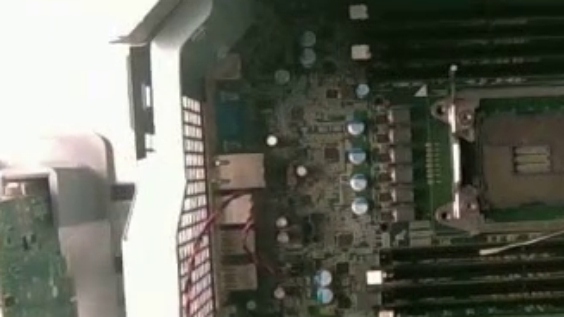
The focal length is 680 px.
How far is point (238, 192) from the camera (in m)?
0.33
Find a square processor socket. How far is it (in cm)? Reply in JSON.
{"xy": [532, 154], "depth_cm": 35.8}
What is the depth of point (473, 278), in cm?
35.8
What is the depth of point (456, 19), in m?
0.35
